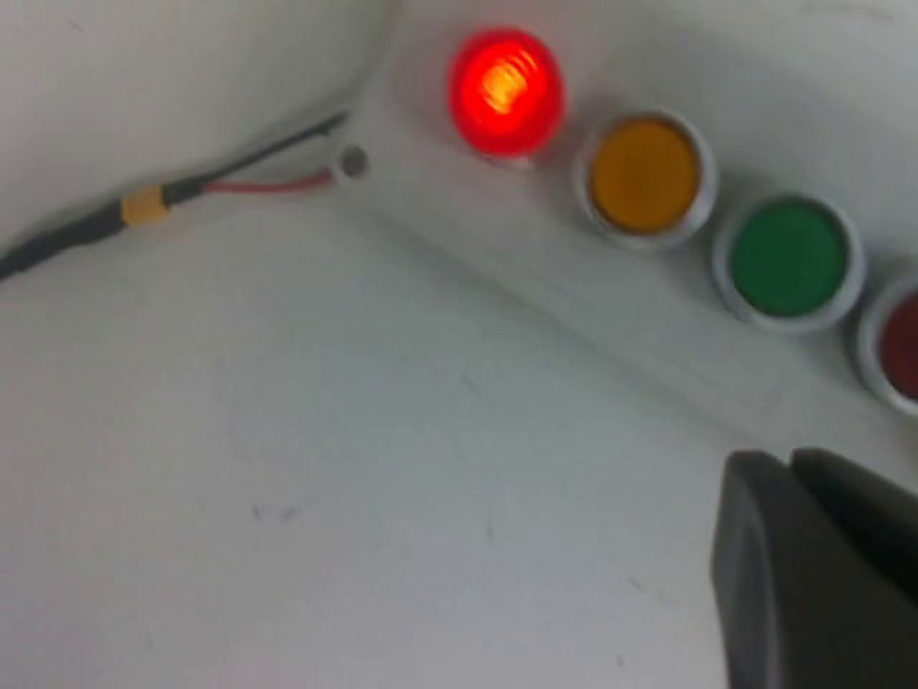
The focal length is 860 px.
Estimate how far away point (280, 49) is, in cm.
28.8
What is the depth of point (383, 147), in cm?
21.5
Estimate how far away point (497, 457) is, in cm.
28.2
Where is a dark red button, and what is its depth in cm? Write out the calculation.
Position in the image: (898, 345)
Edges: (898, 306), (898, 391)
Size in pixels = 391 - 306 = 85 px
True size: about 1.8 cm
Distance from the camera = focal length * true size / size in pixels = 860 * 1.8 / 85 = 18.2 cm
